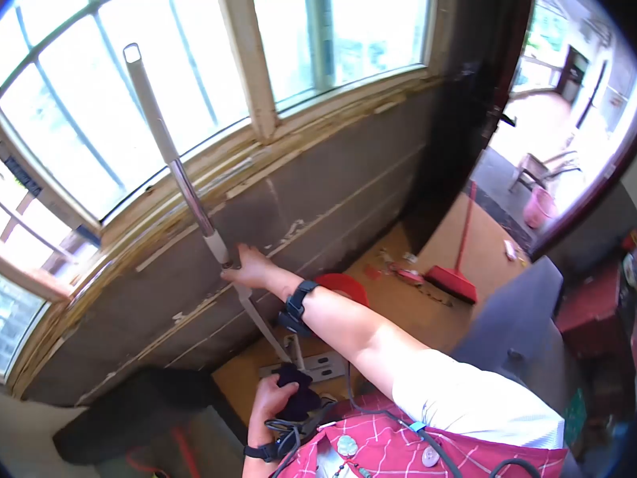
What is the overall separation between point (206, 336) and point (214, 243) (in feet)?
1.95

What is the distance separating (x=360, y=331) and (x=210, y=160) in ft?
1.36

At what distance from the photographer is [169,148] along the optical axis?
315 mm

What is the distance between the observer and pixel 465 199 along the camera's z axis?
60.05 inches

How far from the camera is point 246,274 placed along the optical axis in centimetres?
42.8

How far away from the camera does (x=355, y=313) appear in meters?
0.33

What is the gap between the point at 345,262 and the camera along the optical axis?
1.28 meters

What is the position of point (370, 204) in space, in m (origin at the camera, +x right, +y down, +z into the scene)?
(0.219, -0.143, 1.003)

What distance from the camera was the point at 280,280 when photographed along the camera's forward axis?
0.40 metres

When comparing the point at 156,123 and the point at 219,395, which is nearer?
the point at 156,123

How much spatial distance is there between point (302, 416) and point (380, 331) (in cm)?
41.0

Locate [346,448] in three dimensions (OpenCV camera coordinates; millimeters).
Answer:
(35, 225, 191)

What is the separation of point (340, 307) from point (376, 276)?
101.6cm

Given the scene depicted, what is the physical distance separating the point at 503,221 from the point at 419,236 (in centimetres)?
68.5

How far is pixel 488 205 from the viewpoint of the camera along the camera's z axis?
1.48 m

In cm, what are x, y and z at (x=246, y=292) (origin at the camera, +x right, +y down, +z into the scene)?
(-18.1, 13.5, 58.9)

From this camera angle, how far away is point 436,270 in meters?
1.27

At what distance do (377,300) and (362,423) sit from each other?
104.6cm

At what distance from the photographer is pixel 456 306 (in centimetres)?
119.8
